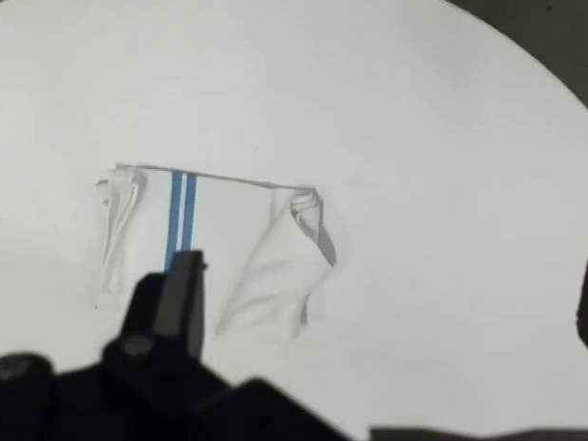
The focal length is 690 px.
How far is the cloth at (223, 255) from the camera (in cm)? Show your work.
Physical size ≈ 22.4 cm
Edge pixels: (103, 240), (328, 269)
Size in the image = √((328 − 103)² + (269 − 240)²) = 227 px
Distance from the camera = focal length × physical size / size in the image = 690 × 22.4 / 227 = 68.1 cm
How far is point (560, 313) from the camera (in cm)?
66.1
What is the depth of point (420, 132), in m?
0.62
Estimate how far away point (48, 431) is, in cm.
9.8
